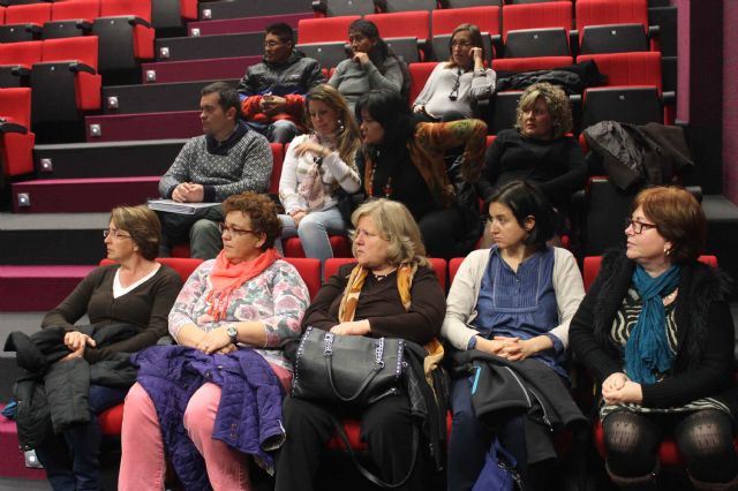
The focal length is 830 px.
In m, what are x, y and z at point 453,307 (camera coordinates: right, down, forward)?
(0.21, 0.15, 2.05)

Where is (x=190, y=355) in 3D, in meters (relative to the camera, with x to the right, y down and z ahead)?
(-0.43, 0.27, 2.03)

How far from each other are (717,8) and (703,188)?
0.74m

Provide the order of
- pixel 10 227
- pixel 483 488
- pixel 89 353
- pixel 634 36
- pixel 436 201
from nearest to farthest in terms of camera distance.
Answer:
pixel 483 488, pixel 89 353, pixel 436 201, pixel 10 227, pixel 634 36

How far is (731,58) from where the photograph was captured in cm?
320

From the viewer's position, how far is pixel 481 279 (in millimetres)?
2070

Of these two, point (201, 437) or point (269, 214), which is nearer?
point (201, 437)

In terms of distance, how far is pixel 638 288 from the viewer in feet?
6.12

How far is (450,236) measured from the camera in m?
2.48

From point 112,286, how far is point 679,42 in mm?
2760

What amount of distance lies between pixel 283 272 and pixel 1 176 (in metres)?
2.11

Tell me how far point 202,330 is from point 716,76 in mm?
2362

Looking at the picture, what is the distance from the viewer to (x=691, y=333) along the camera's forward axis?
1.77 metres

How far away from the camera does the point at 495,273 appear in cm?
205

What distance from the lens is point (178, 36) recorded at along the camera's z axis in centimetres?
521

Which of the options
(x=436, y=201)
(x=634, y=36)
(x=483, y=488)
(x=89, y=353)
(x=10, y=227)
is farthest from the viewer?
(x=634, y=36)

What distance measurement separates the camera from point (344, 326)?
6.48ft

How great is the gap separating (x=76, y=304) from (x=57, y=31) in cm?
327

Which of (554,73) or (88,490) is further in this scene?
(554,73)

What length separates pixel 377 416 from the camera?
5.86ft

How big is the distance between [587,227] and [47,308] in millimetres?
1859

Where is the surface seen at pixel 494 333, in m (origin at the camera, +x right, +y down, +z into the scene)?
(0.30, 0.21, 2.01)

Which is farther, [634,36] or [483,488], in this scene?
[634,36]
